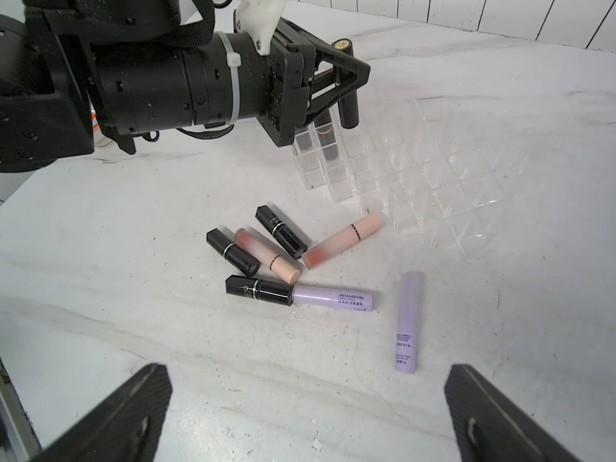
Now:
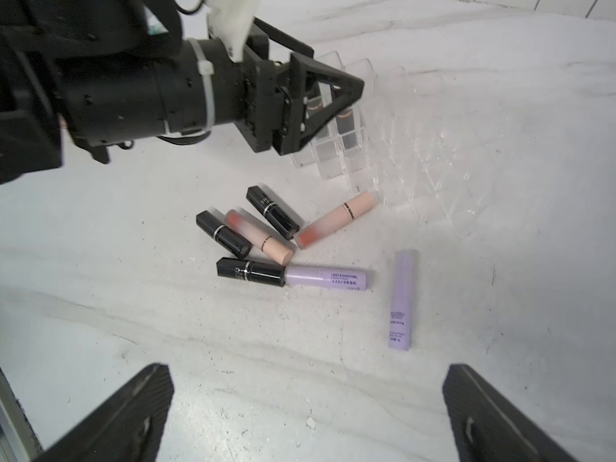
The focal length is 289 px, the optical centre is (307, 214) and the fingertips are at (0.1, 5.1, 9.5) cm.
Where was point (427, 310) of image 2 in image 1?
[433, 333]
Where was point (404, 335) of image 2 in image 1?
[410, 358]
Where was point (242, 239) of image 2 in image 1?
[251, 258]
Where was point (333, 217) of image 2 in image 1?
[341, 237]
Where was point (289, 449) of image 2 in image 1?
out of view
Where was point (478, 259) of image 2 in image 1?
[483, 283]
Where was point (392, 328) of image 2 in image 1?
[398, 351]
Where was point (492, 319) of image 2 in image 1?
[498, 343]
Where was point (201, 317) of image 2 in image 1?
[209, 334]
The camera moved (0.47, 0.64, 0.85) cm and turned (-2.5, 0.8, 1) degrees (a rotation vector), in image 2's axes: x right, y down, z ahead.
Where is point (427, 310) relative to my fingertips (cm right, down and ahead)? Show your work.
In image 1: (433, 333)
Lens distortion: small
Without the rotation = (433, 333) rotated by (2.5, -0.8, -1) degrees = (428, 316)
Disparity in y = 316 − 310 = 6 px, too small to triangulate
Depth by eye ≈ 26.3 cm
Right of the camera ≈ 11.0 cm
Down from the camera ≈ 8.1 cm
From the fingertips = (right, down, depth) − fingertips = (11.0, 8.1, 26.3) − (0.1, 5.1, 9.5) = (10.9, 3.0, 16.8) cm
Is that point where the fingertips would close? no
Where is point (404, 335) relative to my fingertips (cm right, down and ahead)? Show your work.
In image 1: (410, 358)
Lens distortion: small
Without the rotation = (410, 358) rotated by (2.5, -0.8, -1) degrees = (406, 340)
Disparity in y = 340 − 335 = 5 px, too small to triangulate
Depth by eye ≈ 25.5 cm
Right of the camera ≈ 8.6 cm
Down from the camera ≈ 9.9 cm
From the fingertips = (right, down, depth) − fingertips = (8.6, 9.9, 25.5) − (0.1, 5.1, 9.5) = (8.5, 4.8, 16.0) cm
Is that point where the fingertips would close? no
